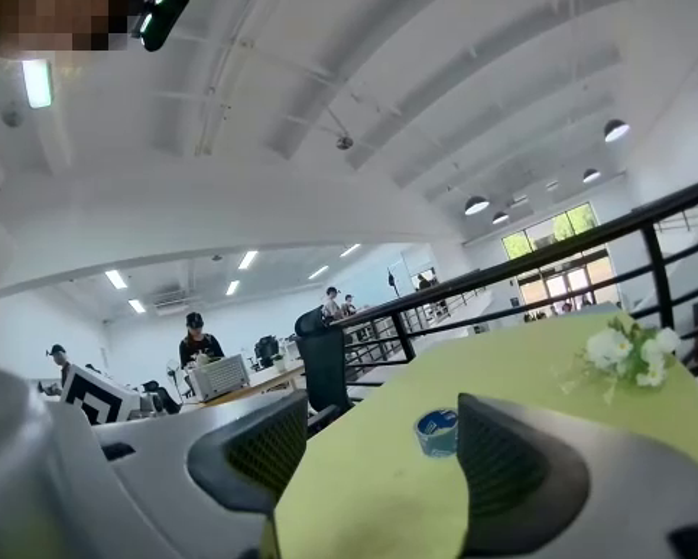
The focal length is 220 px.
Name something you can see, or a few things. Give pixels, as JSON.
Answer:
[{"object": "tape", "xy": [437, 432]}]

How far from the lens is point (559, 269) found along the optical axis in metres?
4.793

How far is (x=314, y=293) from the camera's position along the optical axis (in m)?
6.026

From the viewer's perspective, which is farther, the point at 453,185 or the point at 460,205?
the point at 460,205

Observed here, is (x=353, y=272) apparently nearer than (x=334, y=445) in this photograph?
No

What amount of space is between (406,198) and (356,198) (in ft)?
5.641

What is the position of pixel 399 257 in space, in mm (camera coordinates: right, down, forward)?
(1358, -596, 5770)

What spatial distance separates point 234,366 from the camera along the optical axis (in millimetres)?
1606

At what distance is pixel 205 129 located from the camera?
196.5 centimetres

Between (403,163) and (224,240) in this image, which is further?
(403,163)

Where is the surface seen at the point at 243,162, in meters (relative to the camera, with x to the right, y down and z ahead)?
(-1.434, -1.561, 2.656)

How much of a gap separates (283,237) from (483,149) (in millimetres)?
4451

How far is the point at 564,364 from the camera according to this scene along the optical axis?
327 mm

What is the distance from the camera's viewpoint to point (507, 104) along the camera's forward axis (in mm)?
2697

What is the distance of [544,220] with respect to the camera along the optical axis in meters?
4.722

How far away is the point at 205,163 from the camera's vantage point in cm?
232.8

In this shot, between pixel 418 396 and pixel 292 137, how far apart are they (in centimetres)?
339.8

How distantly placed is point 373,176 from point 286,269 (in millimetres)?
3269
